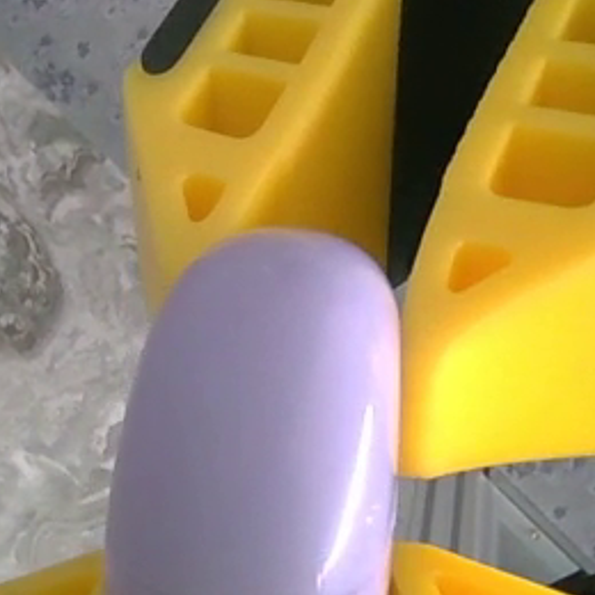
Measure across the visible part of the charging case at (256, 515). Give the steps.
Actual size ~ 2.2 cm
Edge pixels: (111, 501), (391, 529)
Size in pixels = sqrt((391 - 111)**2 + (529 - 501)**2) = 281 px
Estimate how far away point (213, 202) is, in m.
0.100
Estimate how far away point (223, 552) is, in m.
0.063
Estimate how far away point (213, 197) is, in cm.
9.9
